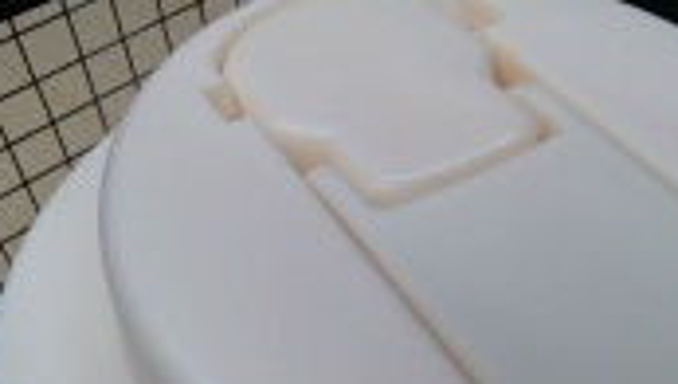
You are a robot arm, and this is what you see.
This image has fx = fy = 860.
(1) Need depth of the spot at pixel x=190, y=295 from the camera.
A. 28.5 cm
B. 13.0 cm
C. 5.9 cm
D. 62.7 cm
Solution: C.
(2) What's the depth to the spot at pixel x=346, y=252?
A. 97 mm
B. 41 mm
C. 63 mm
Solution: C.
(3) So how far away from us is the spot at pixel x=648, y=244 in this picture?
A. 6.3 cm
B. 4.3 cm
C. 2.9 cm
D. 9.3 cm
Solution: A.
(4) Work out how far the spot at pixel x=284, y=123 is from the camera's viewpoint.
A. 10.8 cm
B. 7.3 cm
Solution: B.
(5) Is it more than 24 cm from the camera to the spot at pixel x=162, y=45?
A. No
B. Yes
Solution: B.
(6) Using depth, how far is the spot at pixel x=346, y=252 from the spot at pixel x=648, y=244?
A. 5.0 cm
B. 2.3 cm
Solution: B.
